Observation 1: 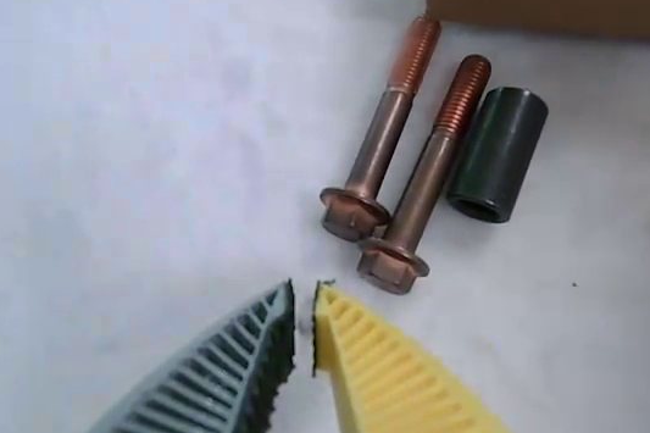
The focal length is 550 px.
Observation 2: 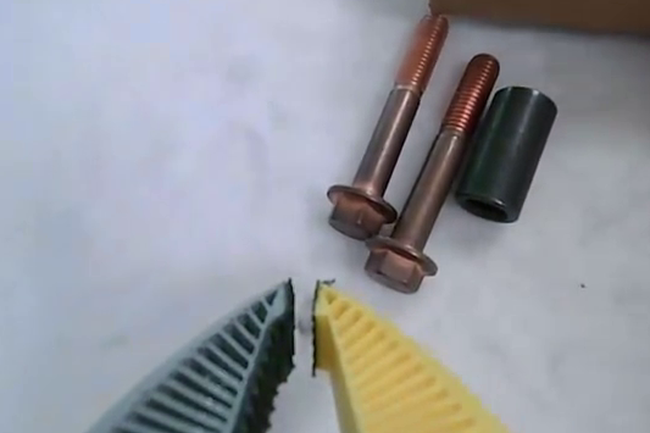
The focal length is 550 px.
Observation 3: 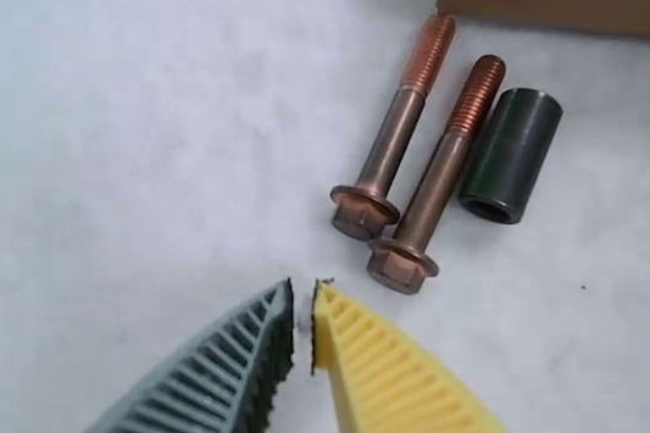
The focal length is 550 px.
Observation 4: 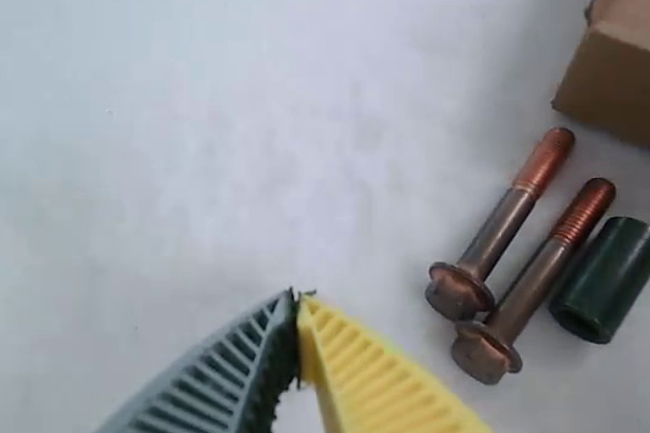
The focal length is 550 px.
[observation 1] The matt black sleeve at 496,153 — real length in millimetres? 38 millimetres
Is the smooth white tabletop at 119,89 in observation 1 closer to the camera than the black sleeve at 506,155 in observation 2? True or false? false
